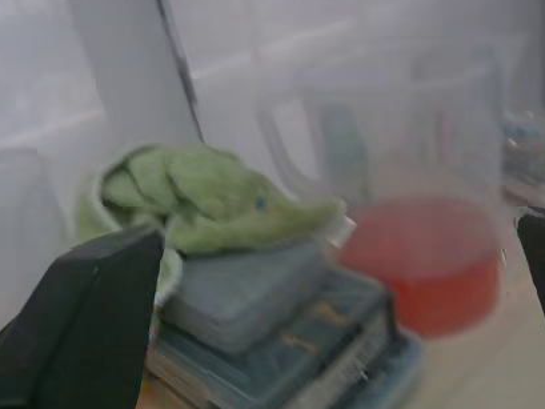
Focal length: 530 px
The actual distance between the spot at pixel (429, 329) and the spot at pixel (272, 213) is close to 18.6 cm.
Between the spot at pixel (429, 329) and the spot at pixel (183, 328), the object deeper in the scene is the spot at pixel (429, 329).
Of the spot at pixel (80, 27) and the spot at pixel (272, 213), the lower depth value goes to the spot at pixel (272, 213).
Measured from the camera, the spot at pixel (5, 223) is 35.9 cm away.
